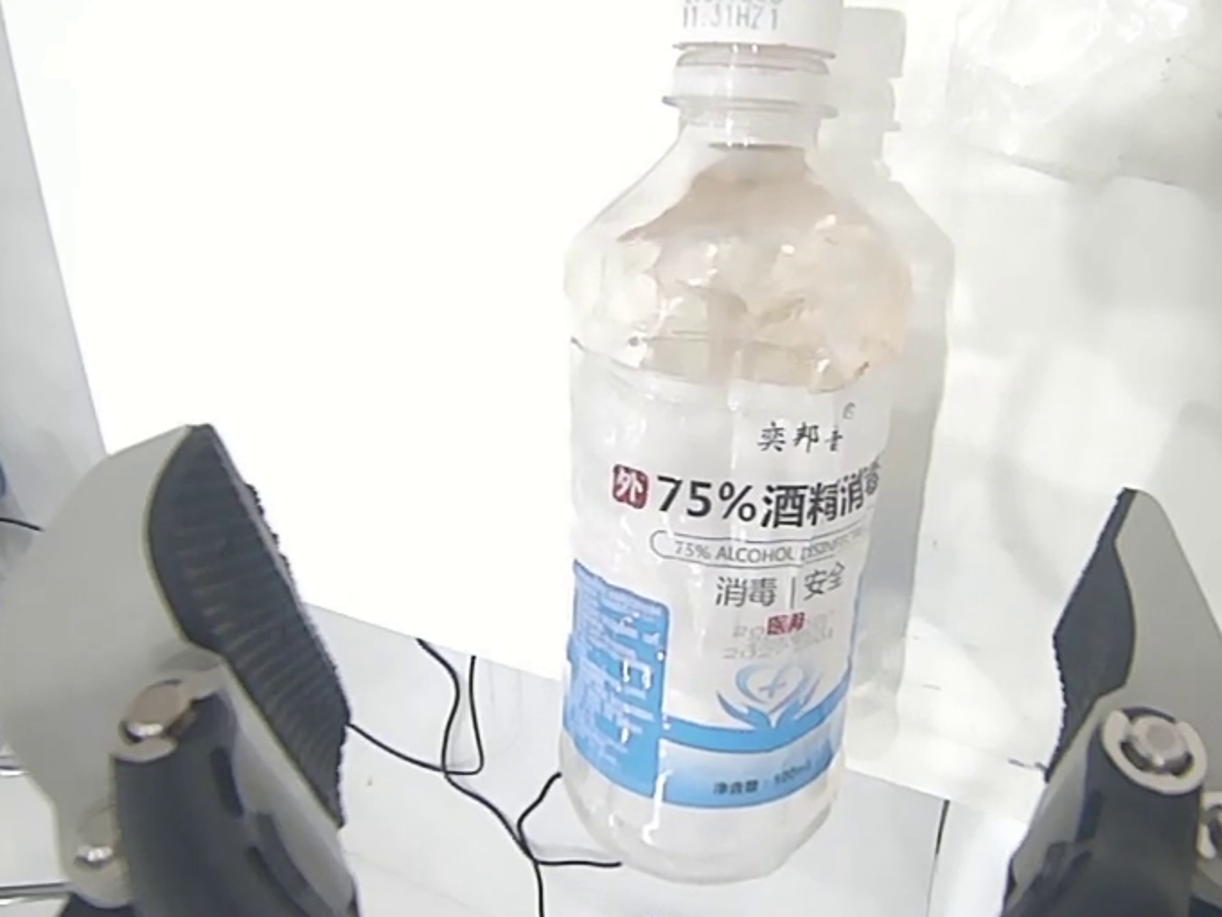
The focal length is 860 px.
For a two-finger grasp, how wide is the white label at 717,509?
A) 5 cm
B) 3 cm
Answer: A
